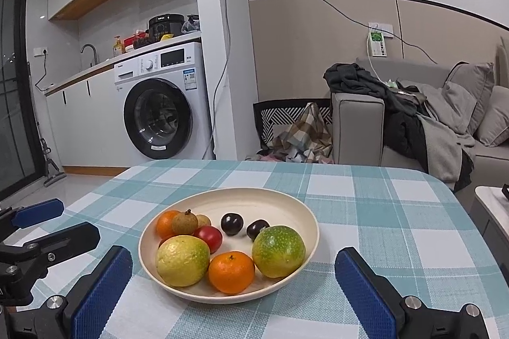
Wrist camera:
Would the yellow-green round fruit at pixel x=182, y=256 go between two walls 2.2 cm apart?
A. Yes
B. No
B. No
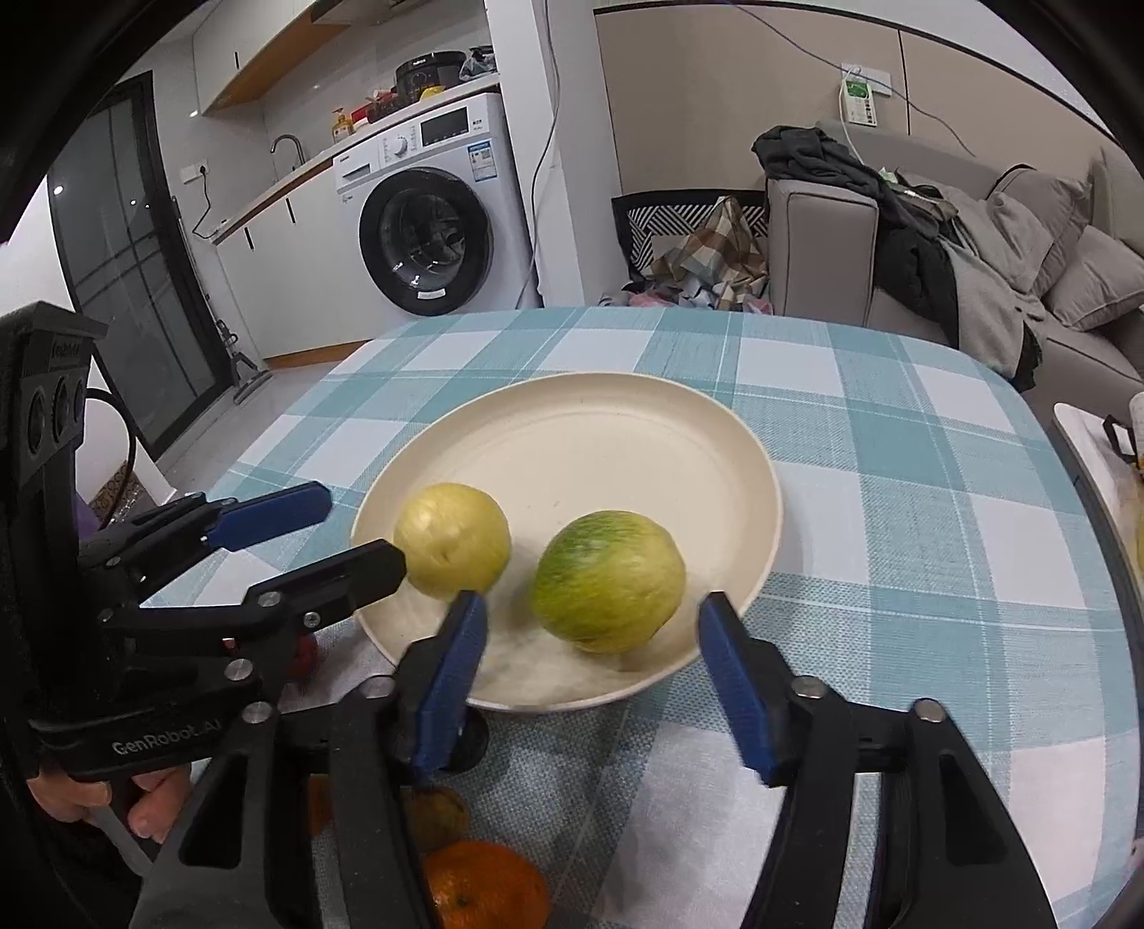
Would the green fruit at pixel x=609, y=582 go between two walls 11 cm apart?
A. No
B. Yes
B. Yes
